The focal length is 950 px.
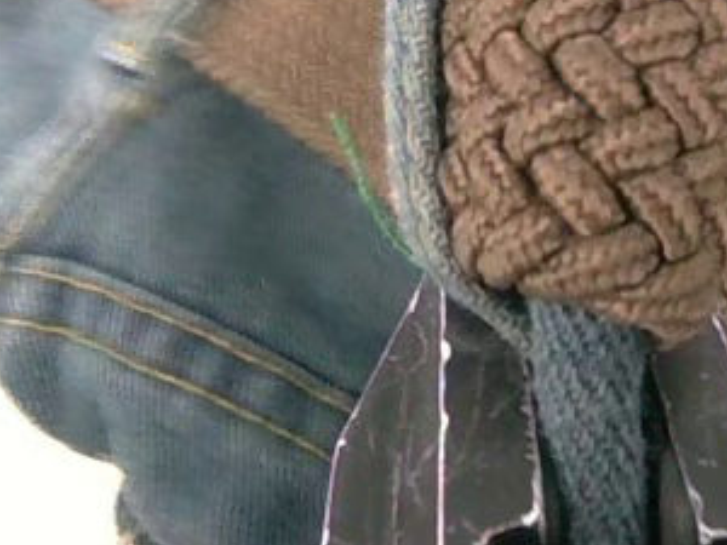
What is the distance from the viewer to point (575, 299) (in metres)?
0.064

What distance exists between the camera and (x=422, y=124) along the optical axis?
0.226 ft

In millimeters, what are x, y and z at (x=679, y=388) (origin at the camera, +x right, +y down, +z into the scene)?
(22, 8, 67)

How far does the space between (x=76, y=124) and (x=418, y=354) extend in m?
0.102

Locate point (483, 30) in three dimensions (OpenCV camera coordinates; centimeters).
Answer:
(0.9, -1.7, 6.7)

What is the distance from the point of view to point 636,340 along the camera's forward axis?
0.066 metres

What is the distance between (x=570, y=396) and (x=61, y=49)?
13.1cm

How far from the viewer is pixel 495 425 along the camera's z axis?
6.4 cm

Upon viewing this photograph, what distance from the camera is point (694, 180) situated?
6.3 cm

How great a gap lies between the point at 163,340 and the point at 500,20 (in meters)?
0.085

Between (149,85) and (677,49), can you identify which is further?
(149,85)

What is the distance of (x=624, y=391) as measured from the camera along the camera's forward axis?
2.55 inches

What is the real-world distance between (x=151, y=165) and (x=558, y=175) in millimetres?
96

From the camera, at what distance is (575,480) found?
0.065 metres

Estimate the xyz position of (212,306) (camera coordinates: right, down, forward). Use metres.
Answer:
(-0.021, 0.004, 0.138)

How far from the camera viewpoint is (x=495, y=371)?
0.221 ft

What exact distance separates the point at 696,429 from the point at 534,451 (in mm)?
11

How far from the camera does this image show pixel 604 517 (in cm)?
6.4
